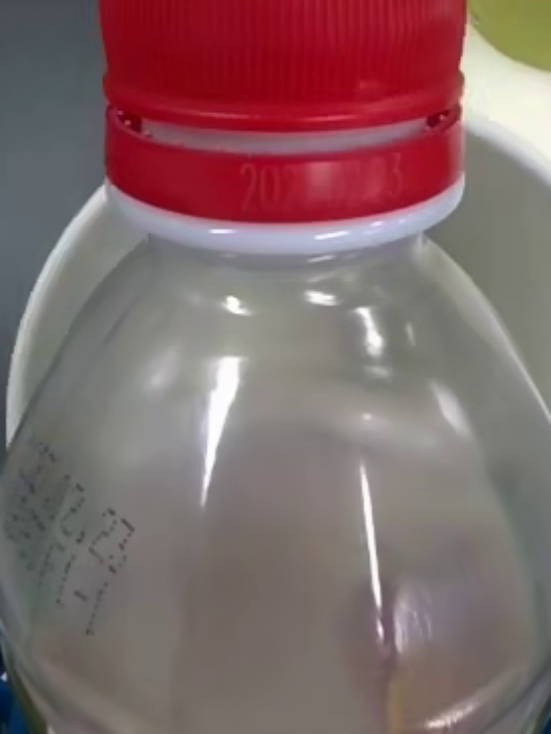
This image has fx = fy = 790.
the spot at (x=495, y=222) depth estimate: 302 millimetres
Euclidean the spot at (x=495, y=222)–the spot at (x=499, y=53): 227 millimetres
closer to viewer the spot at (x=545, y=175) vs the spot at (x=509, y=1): The spot at (x=545, y=175)
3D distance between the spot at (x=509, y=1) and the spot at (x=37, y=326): 314 millimetres
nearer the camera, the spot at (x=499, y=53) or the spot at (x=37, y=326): The spot at (x=37, y=326)
